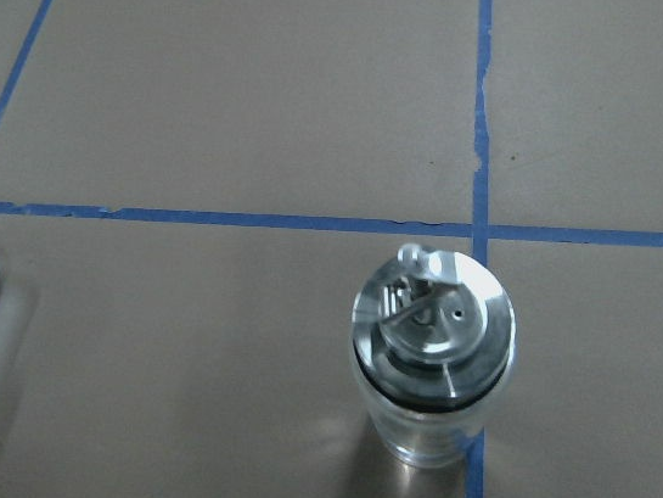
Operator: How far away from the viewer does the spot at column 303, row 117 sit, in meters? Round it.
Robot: 0.43 meters.
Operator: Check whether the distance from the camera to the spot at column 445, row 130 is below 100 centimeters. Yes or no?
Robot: Yes.
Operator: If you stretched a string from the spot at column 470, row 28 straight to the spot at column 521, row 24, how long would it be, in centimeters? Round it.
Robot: 4 centimeters.
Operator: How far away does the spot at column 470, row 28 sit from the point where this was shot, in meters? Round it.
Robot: 0.45 meters.
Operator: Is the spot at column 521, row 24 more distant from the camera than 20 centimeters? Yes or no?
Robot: Yes.
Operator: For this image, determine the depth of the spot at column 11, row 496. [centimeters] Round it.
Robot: 34 centimeters.
